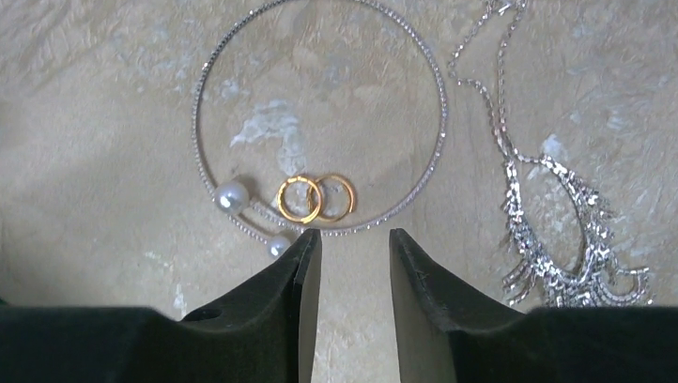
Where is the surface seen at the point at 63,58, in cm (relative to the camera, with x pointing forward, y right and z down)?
(19.3, -12.7, -6.1)

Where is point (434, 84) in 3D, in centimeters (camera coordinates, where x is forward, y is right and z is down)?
(17.5, 4.1, -4.6)

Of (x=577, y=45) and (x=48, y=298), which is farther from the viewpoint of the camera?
(x=48, y=298)

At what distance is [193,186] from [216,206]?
0.046ft

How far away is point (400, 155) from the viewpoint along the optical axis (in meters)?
0.18

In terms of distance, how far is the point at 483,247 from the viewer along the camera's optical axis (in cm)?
18.3

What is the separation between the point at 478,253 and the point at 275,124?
0.11 meters

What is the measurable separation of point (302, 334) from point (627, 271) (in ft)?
0.53

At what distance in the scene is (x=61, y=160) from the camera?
0.658 feet

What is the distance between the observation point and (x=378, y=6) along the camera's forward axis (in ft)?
0.57

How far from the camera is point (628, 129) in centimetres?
16.8

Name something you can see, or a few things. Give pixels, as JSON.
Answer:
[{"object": "thin hoop", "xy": [443, 114]}, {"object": "silvery chain", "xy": [554, 237]}]

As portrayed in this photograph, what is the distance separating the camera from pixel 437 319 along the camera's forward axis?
6.7 cm

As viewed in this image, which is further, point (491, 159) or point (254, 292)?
point (491, 159)

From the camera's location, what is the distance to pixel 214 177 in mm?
193

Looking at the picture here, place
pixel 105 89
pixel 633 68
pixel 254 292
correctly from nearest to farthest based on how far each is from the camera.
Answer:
pixel 254 292 < pixel 633 68 < pixel 105 89

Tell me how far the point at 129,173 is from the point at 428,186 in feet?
0.46

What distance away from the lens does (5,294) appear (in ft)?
0.70
